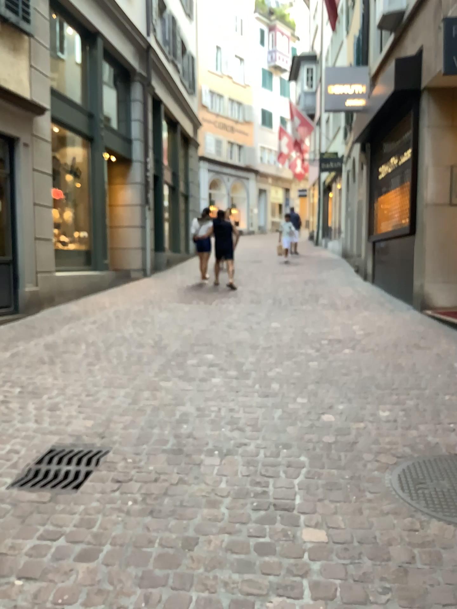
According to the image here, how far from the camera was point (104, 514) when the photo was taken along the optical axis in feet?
7.46

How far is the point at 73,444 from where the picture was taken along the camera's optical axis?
9.85 ft

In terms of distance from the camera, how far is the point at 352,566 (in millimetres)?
1896

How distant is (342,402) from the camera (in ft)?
11.7

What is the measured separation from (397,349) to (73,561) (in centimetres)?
366

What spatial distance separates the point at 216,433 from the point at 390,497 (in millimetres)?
1104

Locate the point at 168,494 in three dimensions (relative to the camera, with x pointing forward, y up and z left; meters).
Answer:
(2.41, -0.92, 0.27)

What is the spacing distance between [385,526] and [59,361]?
3.30m

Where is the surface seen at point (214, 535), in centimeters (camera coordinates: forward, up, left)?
(210, -97, 5)

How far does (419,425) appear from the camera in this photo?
3.14 meters

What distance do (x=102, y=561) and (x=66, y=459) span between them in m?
0.97

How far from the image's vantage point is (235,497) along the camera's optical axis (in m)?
2.37

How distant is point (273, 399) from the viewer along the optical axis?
364cm

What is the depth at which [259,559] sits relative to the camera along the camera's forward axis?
1.95 meters

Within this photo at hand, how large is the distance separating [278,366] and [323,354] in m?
0.56

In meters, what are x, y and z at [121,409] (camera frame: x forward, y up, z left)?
(3.52, -0.76, 0.72)

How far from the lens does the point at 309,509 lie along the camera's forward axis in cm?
226
